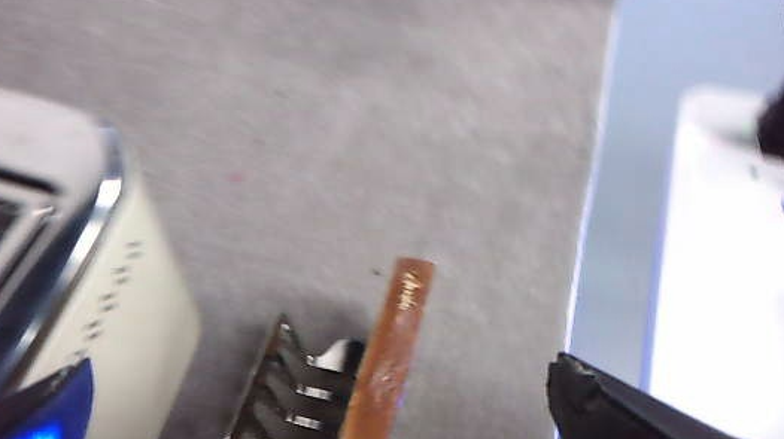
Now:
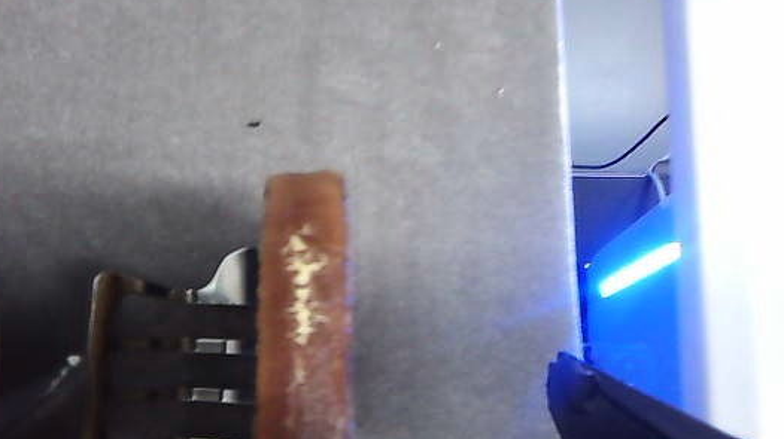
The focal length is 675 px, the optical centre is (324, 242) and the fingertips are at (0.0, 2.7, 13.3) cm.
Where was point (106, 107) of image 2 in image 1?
[292, 243]
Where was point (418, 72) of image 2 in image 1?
[483, 269]
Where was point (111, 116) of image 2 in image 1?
[293, 248]
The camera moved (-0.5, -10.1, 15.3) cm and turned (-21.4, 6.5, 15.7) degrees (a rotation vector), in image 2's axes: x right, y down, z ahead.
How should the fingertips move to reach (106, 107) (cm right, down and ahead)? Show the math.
Match in image 1: (292, 243)
Lens distortion: small
Corrected for the turn = (292, 243) rotated by (21.4, -6.5, -15.7) degrees = (175, 1)
Parallax in y = 1 - 107 = -106 px
Pixels from centre = 1 - 242 = -241 px
Depth = (focal length * move down - pixels from centre * move ahead) / parallax = (675 * (-10.1) - (-241) * 15.3) / (-106) = (-6817.5 - (-3687.3)) / (-106) = -3130.2 / (-106) = 29.5 cm
Right of the camera = (x - centre x) * depth / focal length = (106 - 324) * 29.5 / 675 = -9.5 cm
Down from the camera = (y - centre y) * depth / focal length = (107 - 242) * 29.5 / 675 = -5.9 cm
Offset = (right, down, depth) - fingertips = (-9.5, -5.9, 29.5) - (0.0, 2.7, 13.3) = (-9.5, -8.6, 16.2) cm
Between the fingers? no
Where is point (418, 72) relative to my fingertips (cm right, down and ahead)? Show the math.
Match in image 1: (483, 269)
Lens distortion: small
Corrected for the turn = (483, 269) rotated by (21.4, -6.5, -15.7) degrees = (378, -24)
Parallax in y = -24 - 72 = -96 px
Pixels from centre = -24 - 242 = -266 px
Depth = (focal length * move down - pixels from centre * move ahead) / parallax = (675 * (-10.1) - (-266) * 15.3) / (-96) = (-6817.5 - (-4069.8)) / (-96) = -2747.7 / (-96) = 28.6 cm
Right of the camera = (x - centre x) * depth / focal length = (418 - 324) * 28.6 / 675 = 4.0 cm
Down from the camera = (y - centre y) * depth / focal length = (72 - 242) * 28.6 / 675 = -7.2 cm
Offset = (right, down, depth) - fingertips = (4.0, -7.2, 28.6) - (0.0, 2.7, 13.3) = (4.0, -9.9, 15.3) cm
Between the fingers? no
